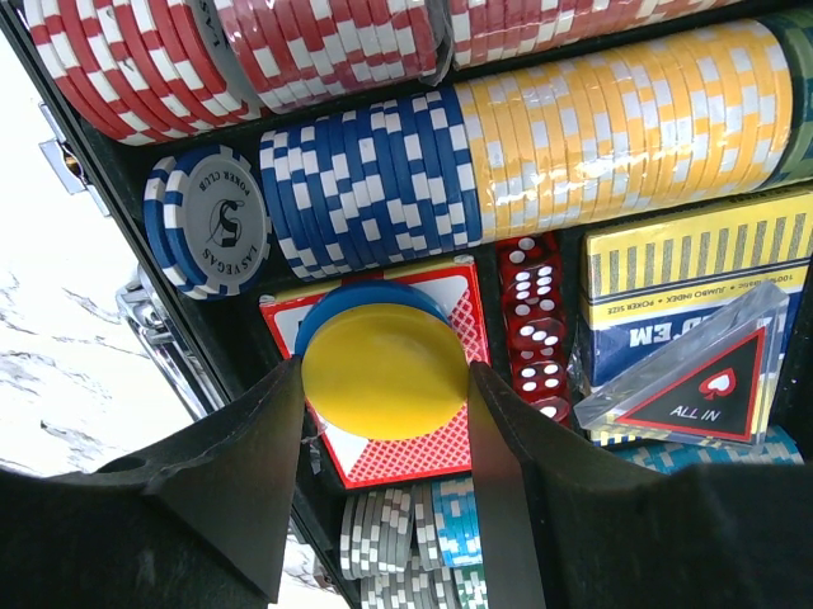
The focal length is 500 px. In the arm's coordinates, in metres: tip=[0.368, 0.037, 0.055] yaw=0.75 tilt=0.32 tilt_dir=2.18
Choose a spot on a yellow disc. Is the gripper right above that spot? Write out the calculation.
Yellow disc: at (385, 368)
Where the gripper would land: (388, 373)
Error right in the picture ≈ -0.001 m
Error up in the picture ≈ 0.006 m
Picture right, in the arm's axes = (cos(yaw), sin(yaw)) = (cos(0.75), sin(0.75)) = (0.732, 0.682)
Picture up, in the arm's axes = (-sin(yaw), cos(yaw)) = (-0.682, 0.732)
Move = error right × picture right + error up × picture up = -0.001 × (0.732, 0.682) + 0.006 × (-0.682, 0.732) = (-0.005, 0.004) m
Target = tip + move = (0.368, 0.037) + (-0.005, 0.004) = (0.363, 0.041) m
Distance to move = √((-0.005)² + 0.004²) = 0.006 m
Lined up (within 0.02 m)? 0.006 < 0.02, so yes
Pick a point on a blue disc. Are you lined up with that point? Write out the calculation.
Blue disc: at (441, 196)
Where the gripper would land: (388, 373)
Error right in the picture ≈ 0.013 m
Error up in the picture ≈ 0.058 m
Picture right, in the arm's axes = (cos(yaw), sin(yaw)) = (cos(0.75), sin(0.75)) = (0.732, 0.682)
Picture up, in the arm's axes = (-sin(yaw), cos(yaw)) = (-0.682, 0.732)
Move = error right × picture right + error up × picture up = 0.013 × (0.732, 0.682) + 0.058 × (-0.682, 0.732) = (-0.030, 0.051) m
Target = tip + move = (0.368, 0.037) + (-0.030, 0.051) = (0.338, 0.088) m
Distance to move = √((-0.030)² + 0.051²) = 0.059 m
Lined up (within 0.02 m)? 0.059 ≥ 0.02, so no
